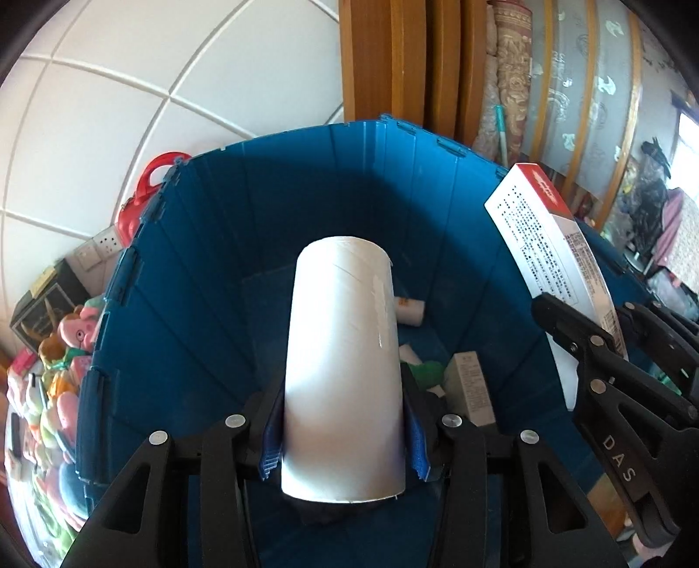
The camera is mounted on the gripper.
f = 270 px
> How far is the spot at (238,107) from where the picture was taken?
Options: 50.4cm | 80.9cm
50.4cm
> Determine whether the spot at (188,411) or the spot at (412,144) is closer to the camera.
Options: the spot at (412,144) | the spot at (188,411)
the spot at (188,411)
> Identify the one closer to the camera: the spot at (334,74) or the spot at (298,324).
Options: the spot at (334,74) | the spot at (298,324)
the spot at (298,324)
> distance from camera to the spot at (322,338)?
Options: 9.1cm | 4.3cm | 19.5cm | 41.8cm
9.1cm
> What's the z-distance of the spot at (286,438) from the camera?
Options: 21.3cm | 34.4cm | 13.2cm | 8.2cm
8.2cm
